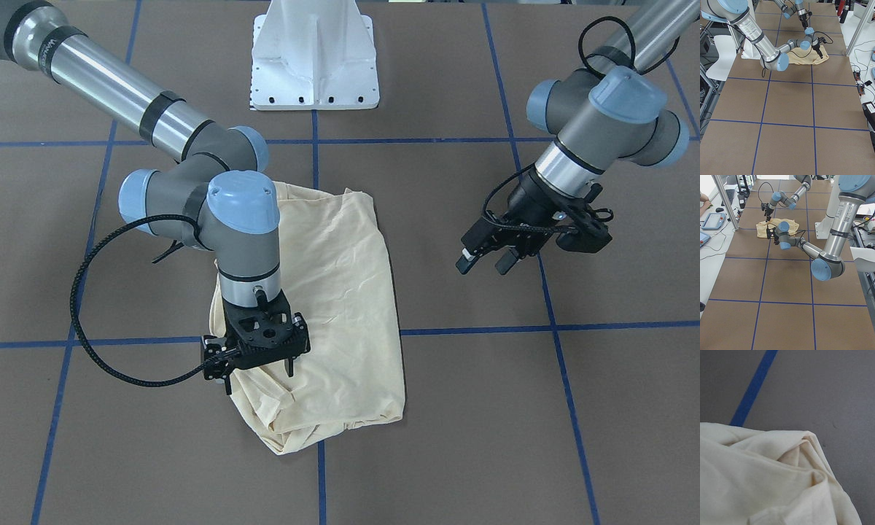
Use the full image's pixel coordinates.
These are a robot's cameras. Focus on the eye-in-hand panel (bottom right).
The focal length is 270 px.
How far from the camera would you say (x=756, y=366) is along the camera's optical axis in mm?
251

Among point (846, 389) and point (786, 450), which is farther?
point (846, 389)

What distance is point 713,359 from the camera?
9.70 inches

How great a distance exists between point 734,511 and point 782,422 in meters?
0.085

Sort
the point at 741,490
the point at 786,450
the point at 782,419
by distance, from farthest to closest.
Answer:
the point at 782,419 → the point at 786,450 → the point at 741,490

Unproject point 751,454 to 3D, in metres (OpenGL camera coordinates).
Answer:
(-0.025, -0.012, -0.191)

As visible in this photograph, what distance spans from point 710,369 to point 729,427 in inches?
2.77

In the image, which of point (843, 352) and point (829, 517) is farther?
point (843, 352)

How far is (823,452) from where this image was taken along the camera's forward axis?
0.227 meters

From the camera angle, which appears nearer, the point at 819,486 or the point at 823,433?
the point at 819,486

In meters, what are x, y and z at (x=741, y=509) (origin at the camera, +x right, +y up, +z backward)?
(-0.029, -0.047, -0.179)

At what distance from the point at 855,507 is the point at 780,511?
2.52 inches

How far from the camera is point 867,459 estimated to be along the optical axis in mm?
229

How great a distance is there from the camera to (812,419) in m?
0.237

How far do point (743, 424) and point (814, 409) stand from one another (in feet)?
0.206

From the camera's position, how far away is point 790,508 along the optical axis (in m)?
0.184

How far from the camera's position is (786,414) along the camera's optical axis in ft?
0.771

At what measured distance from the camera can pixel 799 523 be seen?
0.182 m

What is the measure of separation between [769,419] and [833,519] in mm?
95

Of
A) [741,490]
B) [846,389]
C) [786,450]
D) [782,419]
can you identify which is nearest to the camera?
[741,490]

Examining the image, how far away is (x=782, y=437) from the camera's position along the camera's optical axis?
206mm

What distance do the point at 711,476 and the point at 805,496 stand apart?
64 mm

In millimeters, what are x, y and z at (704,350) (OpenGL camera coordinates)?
(-75, 79, -249)
